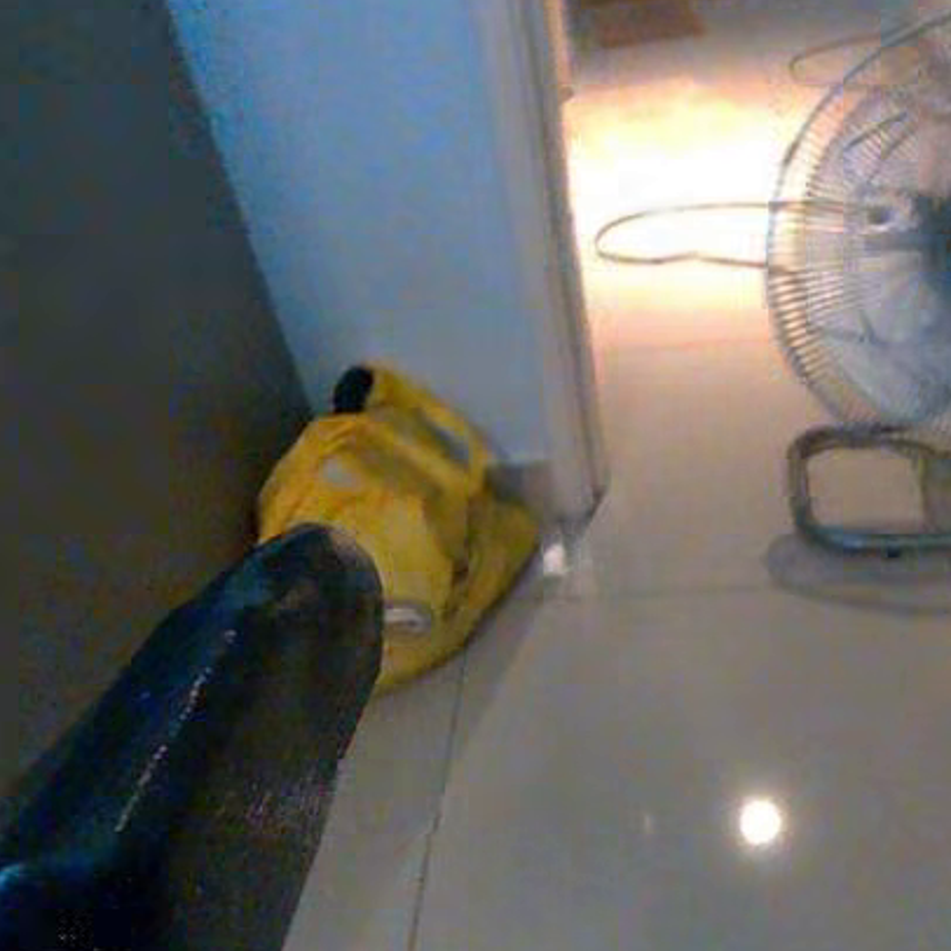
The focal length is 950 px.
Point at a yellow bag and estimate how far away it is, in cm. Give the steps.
Pixel: (397, 509)
Opposite edges: (317, 418), (479, 621)
Span in pixels = √((479 - 317)² + (621 - 418)²) = 260 px
Real span ≈ 26.9 cm
Depth = focal length × real span / span in pixels = 950 × 26.9 / 260 = 98.3 cm
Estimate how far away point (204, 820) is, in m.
0.07
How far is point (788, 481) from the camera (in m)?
1.21
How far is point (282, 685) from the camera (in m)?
0.08
